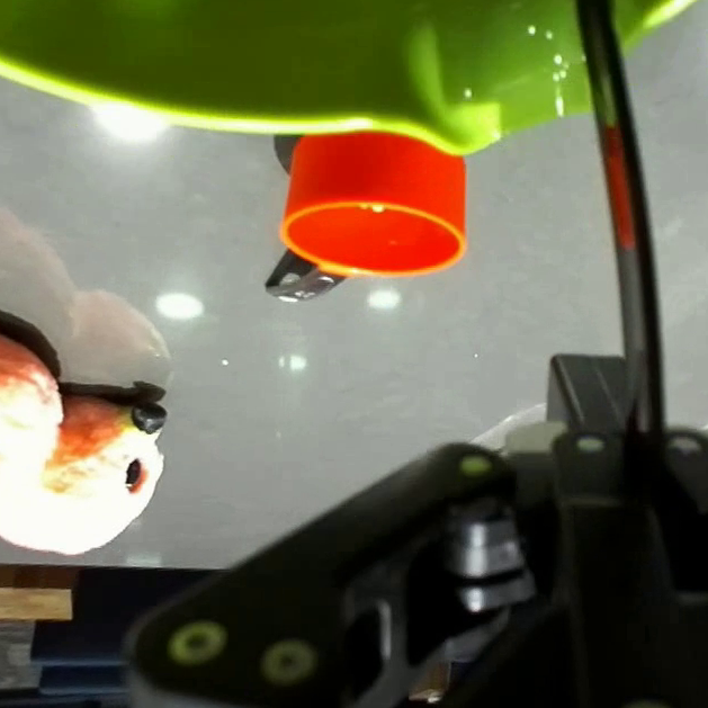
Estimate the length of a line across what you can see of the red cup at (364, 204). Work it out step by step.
True size ≈ 5.8 cm
Edges: (285, 204), (465, 204)
Size in pixels = 465 - 285 = 180 px
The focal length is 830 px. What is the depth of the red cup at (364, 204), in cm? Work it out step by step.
Distance from the camera = focal length · true size / size in pixels = 830 · 5.8 / 180 = 26.7 cm
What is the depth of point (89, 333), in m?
0.39
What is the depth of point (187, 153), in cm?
29.0
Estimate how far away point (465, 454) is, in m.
0.12
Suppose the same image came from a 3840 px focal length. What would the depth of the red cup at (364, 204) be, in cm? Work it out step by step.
Distance from the camera = focal length · true size / size in pixels = 3840 · 5.8 / 180 = 123.7 cm
